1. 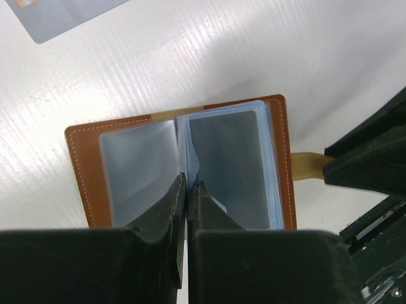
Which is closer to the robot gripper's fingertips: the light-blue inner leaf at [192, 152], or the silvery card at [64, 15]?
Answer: The light-blue inner leaf
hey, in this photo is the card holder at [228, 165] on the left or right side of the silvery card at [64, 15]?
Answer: Right
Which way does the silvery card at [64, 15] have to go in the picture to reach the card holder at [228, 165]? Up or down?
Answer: Down
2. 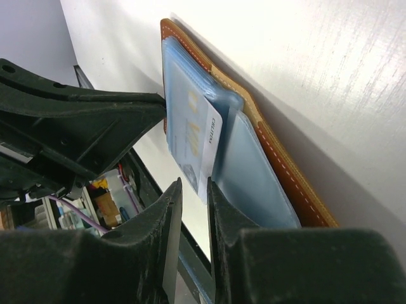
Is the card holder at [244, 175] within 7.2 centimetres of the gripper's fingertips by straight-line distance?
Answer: Yes
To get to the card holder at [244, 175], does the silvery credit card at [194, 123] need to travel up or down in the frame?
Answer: Down
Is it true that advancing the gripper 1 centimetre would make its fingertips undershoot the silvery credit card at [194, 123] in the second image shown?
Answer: Yes
